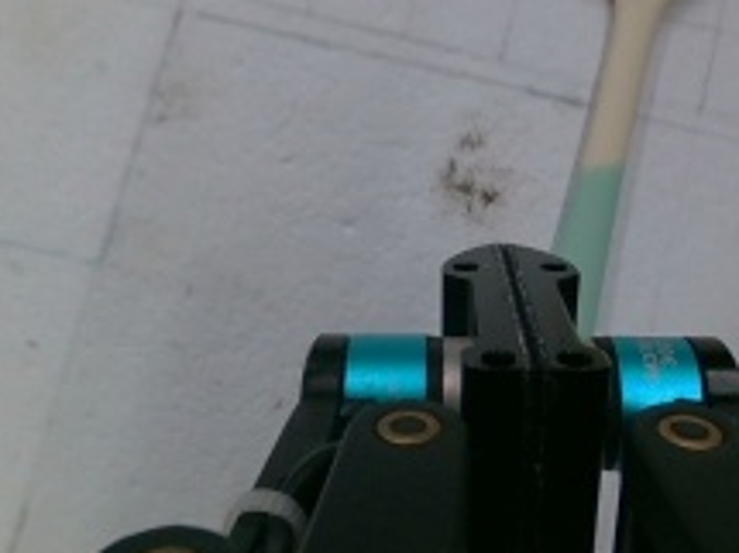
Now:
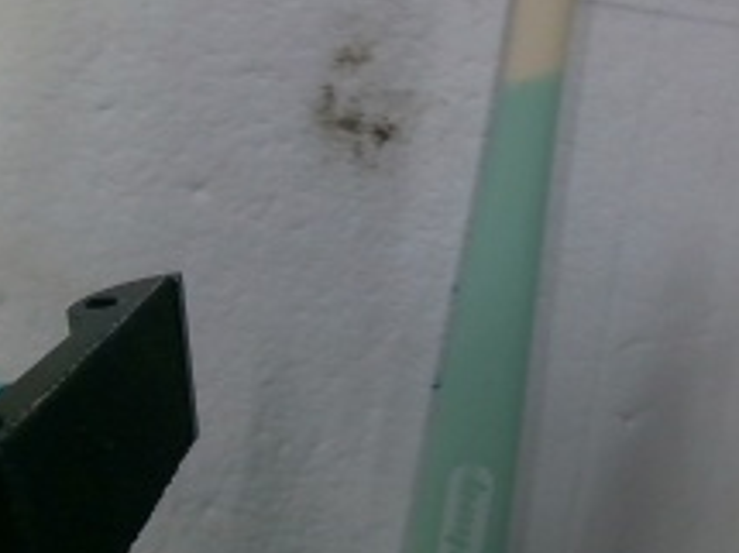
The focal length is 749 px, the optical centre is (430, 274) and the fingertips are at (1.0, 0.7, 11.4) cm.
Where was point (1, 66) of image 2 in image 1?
[217, 126]
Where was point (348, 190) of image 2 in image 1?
[460, 236]
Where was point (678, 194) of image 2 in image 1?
[705, 261]
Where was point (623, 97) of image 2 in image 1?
[667, 188]
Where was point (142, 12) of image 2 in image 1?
[323, 97]
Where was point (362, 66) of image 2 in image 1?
[477, 149]
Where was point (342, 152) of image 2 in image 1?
[457, 208]
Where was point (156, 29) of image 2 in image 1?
[332, 109]
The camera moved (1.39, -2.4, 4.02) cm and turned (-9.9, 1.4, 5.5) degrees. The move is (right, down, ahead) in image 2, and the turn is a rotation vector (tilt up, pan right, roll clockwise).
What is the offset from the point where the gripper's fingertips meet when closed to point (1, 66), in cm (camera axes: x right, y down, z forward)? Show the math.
In image 1: (217, 126)
Lens distortion: small
Without the rotation = (217, 126) rotated by (9.9, -1.4, -5.5) degrees = (166, 8)
Parallax in x = 166 − 1 = 165 px
Pixels from centre = 166 − 430 = -264 px
Depth = (focal length × move right − pixels from centre × move ahead) / parallax = (749 × 1.39 − (-264) × 4.02) / 165 = (1041.11 − (-1061.28)) / 165 = 2102.39 / 165 = 12.7 cm
Right of the camera = (x − centre x) × depth / focal length = (1 − 430) × 12.7 / 749 = -7.3 cm
Down from the camera = (y − centre y) × depth / focal length = (66 − 274) × 12.7 / 749 = -3.5 cm
Offset = (right, down, depth) − fingertips = (-7.3, -3.5, 12.7) − (1.0, 0.7, 11.4) = (-8.3, -4.2, 1.3) cm
If I closed now, would that point be between the fingertips? no
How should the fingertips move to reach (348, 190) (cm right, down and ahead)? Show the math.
In image 1: (460, 236)
Lens distortion: small
Without the rotation = (460, 236) rotated by (9.9, -1.4, -5.5) degrees = (432, 102)
Parallax in y = 102 − 190 = -88 px
Pixels from centre = 102 − 274 = -172 px
Depth = (focal length × move down − pixels from centre × move ahead) / parallax = (749 × (-2.4) − (-172) × 4.02) / (-88) = (-1797.6 − (-691.44)) / (-88) = -1106.16 / (-88) = 12.6 cm
Right of the camera = (x − centre x) × depth / focal length = (348 − 430) × 12.6 / 749 = -1.4 cm
Down from the camera = (y − centre y) × depth / focal length = (190 − 274) × 12.6 / 749 = -1.4 cm
Offset = (right, down, depth) − fingertips = (-1.4, -1.4, 12.6) − (1.0, 0.7, 11.4) = (-2.4, -2.1, 1.2) cm
If I closed now, would that point be between the fingertips? no
